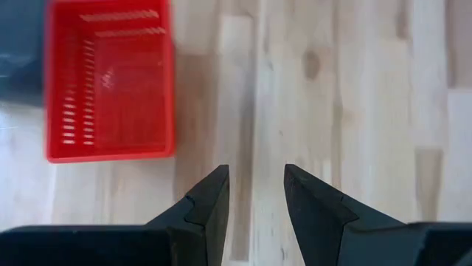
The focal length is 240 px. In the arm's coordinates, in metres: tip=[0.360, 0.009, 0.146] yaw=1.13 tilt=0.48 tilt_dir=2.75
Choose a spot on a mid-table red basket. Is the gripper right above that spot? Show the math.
Mid-table red basket: at (110, 81)
Going straight down, the gripper lands at: (250, 171)
Gap right in the picture ~ -0.159 m
Gap up in the picture ~ 0.100 m
Picture right, in the arm's axes = (cos(yaw), sin(yaw)) = (cos(1.13), sin(1.13)) = (0.427, 0.904)
Picture up, in the arm's axes = (-sin(yaw), cos(yaw)) = (-0.904, 0.427)
Move = gap right * picture right + gap up * picture up = -0.159 * (0.427, 0.904) + 0.100 * (-0.904, 0.427) = (-0.158, -0.101) m
Target = tip + move = (0.360, 0.009) + (-0.158, -0.101) = (0.202, -0.092) m
Length of the move = sqrt((-0.158)**2 + (-0.101)**2) = 0.188 m
Lined up (within 0.02 m)? 0.188 >= 0.02, so no
